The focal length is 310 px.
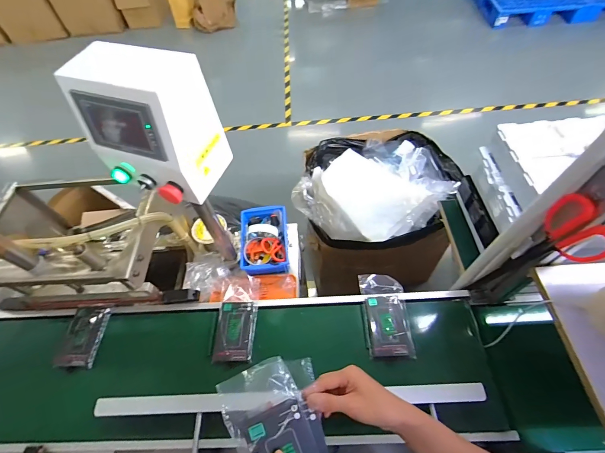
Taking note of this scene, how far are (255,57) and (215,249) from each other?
219.6 cm

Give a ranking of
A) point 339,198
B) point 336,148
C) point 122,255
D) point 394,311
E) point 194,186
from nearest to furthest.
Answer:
point 194,186 < point 122,255 < point 394,311 < point 339,198 < point 336,148

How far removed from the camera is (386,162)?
50.72 inches

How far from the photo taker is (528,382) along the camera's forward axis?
74.7 centimetres

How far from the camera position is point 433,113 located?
2147mm

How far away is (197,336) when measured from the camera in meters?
0.73

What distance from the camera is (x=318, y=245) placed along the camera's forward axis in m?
1.14

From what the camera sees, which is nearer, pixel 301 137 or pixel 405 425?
pixel 405 425

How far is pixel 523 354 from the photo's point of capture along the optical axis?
2.413 feet

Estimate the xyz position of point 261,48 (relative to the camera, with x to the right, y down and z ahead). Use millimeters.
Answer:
(-337, -1454, 2532)

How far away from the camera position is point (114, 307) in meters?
0.77

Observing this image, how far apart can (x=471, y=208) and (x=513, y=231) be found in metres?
0.24

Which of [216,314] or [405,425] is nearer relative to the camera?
[405,425]

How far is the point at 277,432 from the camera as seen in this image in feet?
1.30

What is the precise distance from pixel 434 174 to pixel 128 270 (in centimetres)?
109.0

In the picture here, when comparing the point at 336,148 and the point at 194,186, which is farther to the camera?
the point at 336,148

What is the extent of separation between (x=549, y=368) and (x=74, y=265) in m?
1.05

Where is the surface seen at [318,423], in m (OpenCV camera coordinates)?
(0.021, 0.264, 0.414)

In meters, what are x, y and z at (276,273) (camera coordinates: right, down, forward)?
(-0.073, 0.131, 0.868)

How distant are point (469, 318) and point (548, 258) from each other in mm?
228

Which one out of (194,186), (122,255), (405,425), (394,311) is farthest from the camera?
(394,311)

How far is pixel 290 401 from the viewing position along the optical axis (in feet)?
1.36

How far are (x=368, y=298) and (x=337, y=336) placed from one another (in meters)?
0.14
